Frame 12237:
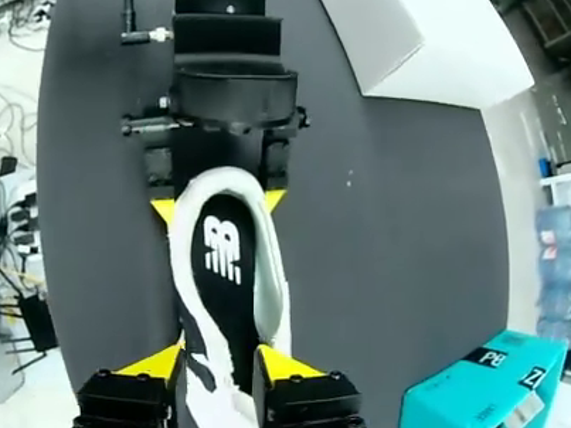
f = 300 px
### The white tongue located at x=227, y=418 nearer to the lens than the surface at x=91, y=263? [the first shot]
Yes

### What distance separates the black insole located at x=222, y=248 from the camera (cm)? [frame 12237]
25.4

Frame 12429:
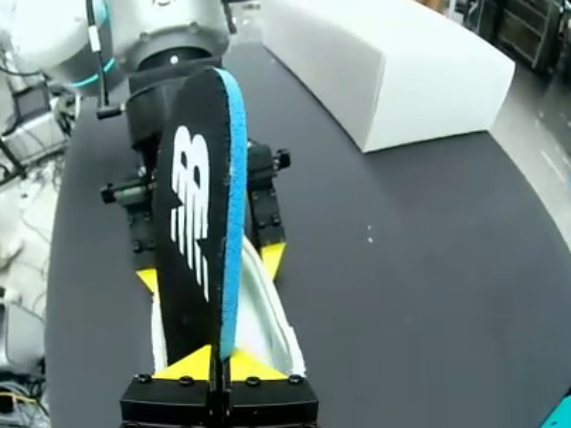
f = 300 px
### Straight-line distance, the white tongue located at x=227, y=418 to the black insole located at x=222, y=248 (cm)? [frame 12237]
15.5

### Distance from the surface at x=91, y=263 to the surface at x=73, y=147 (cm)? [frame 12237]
12.9

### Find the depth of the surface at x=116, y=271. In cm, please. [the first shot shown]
25.8

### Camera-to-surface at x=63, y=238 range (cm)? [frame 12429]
28.0

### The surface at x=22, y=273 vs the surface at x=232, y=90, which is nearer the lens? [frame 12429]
surface at x=232, y=90

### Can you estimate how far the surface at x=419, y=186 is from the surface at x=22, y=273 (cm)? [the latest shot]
155.7

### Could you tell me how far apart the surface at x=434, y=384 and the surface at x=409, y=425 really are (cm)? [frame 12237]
6.7

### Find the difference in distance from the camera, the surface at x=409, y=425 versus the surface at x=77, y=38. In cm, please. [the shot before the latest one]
5.4

